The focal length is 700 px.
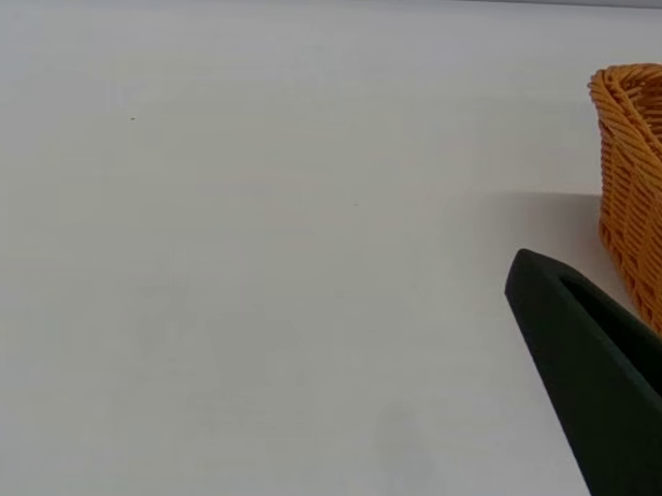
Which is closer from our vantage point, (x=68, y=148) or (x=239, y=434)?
(x=239, y=434)

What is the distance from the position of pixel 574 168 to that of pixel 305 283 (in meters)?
0.242

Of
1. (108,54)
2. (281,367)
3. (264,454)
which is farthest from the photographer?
(108,54)

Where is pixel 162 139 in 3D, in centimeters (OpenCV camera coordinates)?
(-12.1, -7.8, 48.7)

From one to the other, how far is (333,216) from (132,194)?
0.129 m

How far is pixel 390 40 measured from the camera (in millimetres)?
656

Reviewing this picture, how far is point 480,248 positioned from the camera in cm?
45.0

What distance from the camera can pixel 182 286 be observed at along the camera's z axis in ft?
1.251

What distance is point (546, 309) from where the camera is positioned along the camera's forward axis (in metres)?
0.119

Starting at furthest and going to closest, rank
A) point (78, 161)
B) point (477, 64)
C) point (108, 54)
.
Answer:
point (477, 64) > point (108, 54) > point (78, 161)

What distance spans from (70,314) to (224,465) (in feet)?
0.399

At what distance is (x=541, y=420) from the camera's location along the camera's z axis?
13.93 inches

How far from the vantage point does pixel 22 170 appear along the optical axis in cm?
43.7

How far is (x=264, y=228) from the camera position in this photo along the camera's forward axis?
432 millimetres

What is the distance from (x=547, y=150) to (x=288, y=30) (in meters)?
0.251

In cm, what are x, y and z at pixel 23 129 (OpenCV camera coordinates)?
(-21.9, -8.6, 47.1)

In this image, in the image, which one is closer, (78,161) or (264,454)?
(264,454)

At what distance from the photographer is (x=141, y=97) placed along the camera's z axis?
525 millimetres

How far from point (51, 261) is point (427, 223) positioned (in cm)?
23.4

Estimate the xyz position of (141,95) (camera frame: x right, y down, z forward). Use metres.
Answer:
(-0.147, -0.118, 0.528)

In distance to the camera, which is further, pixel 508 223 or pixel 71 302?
pixel 508 223

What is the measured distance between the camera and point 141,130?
0.493 metres

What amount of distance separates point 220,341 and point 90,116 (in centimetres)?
23.4
